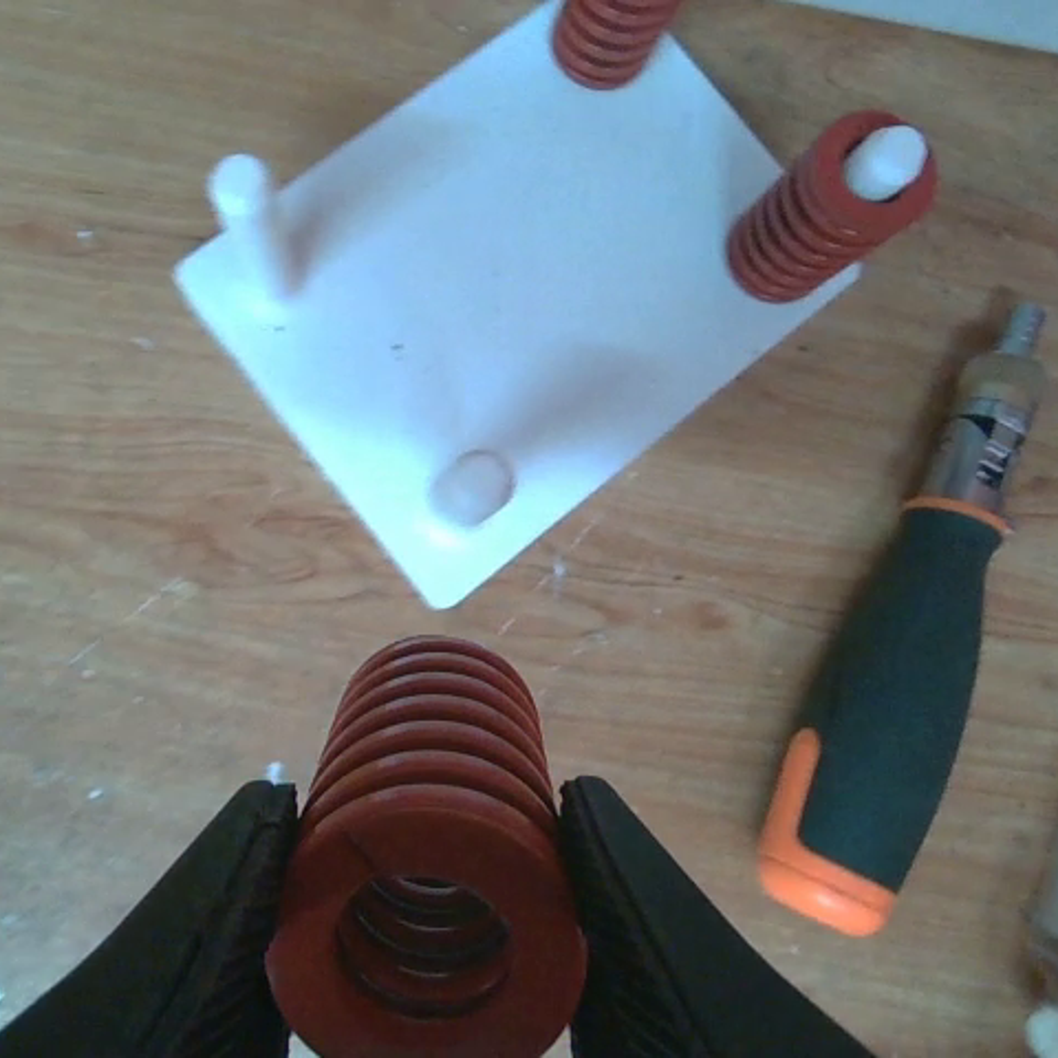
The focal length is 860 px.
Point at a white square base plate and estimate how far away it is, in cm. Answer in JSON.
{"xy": [521, 296], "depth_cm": 24.0}
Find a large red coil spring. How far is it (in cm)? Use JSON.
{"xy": [426, 937], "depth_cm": 8.8}
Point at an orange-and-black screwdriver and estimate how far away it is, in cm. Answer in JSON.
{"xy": [873, 750], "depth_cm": 21.6}
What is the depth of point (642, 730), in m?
0.24
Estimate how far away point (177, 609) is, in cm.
23.9
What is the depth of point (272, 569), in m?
0.24
